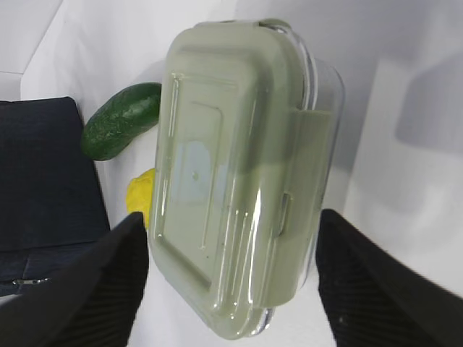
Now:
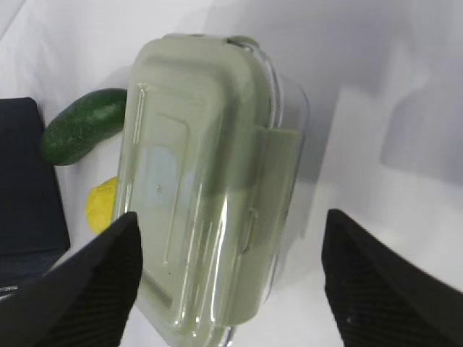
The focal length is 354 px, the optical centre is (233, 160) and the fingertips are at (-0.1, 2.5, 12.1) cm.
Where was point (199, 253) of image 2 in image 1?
[235, 237]
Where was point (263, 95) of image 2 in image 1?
[297, 75]
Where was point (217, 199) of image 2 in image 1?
[252, 183]
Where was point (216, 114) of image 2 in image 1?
[249, 98]
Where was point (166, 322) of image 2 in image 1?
[206, 304]
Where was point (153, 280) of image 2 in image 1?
[192, 264]
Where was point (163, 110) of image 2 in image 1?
[196, 99]
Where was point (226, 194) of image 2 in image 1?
[261, 179]
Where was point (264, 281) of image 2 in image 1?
[301, 264]
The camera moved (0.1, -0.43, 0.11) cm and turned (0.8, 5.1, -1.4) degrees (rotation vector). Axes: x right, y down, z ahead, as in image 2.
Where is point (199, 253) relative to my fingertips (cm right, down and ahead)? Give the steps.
In image 1: (235, 237)
Lens distortion: small
With the camera's turn undone = (235, 237) rotated by (-0.8, -5.1, 1.4) degrees = (201, 242)
Disparity in y = 242 - 253 = -11 px
Pixels from centre = 242 - 160 = 82 px
Depth = (focal length · move down - pixels from centre · move ahead) / disparity = (354 · (-0.43) - 82 · 0.11) / (-11) = (-152.22 - 9.02) / (-11) = -161.24 / (-11) = 14.7 cm
Right of the camera = (x - centre x) · depth / focal length = (199 - 233) · 14.7 / 354 = -1.4 cm
Down from the camera = (y - centre y) · depth / focal length = (253 - 160) · 14.7 / 354 = 3.9 cm
From the fingertips = (right, down, depth) - fingertips = (-1.4, 3.9, 14.7) - (-0.1, 2.5, 12.1) = (-1.3, 1.4, 2.6) cm
Would the fingertips close on that exact spot? no
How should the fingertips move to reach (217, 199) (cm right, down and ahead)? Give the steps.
In image 1: (252, 183)
Lens distortion: small
With the camera's turn undone = (252, 183) rotated by (-0.8, -5.1, 1.4) degrees = (220, 188)
Disparity in y = 188 - 199 = -11 px
Pixels from centre = 188 - 160 = 28 px
Depth = (focal length · move down - pixels from centre · move ahead) / disparity = (354 · (-0.43) - 28 · 0.11) / (-11) = (-152.22 - 3.08) / (-11) = -155.3 / (-11) = 14.1 cm
Right of the camera = (x - centre x) · depth / focal length = (217 - 233) · 14.1 / 354 = -0.6 cm
Down from the camera = (y - centre y) · depth / focal length = (199 - 160) · 14.1 / 354 = 1.6 cm
From the fingertips = (right, down, depth) - fingertips = (-0.6, 1.6, 14.1) - (-0.1, 2.5, 12.1) = (-0.5, -0.9, 2.0) cm
Would the fingertips close on that exact spot? no
